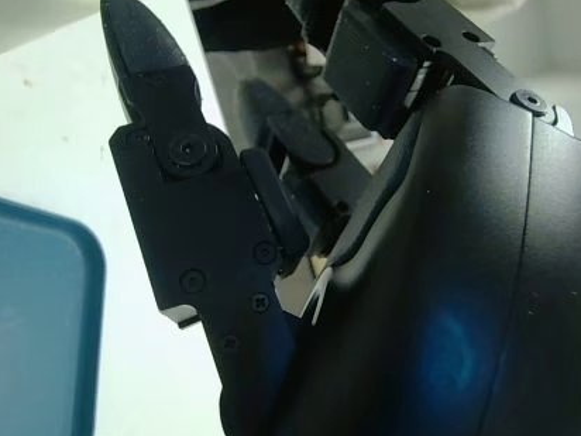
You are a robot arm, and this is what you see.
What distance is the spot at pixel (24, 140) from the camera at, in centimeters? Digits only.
28.7
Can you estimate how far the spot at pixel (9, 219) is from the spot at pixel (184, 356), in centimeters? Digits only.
22.3
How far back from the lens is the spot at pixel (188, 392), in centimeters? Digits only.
43.5
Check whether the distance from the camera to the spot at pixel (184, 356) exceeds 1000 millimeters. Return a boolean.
false
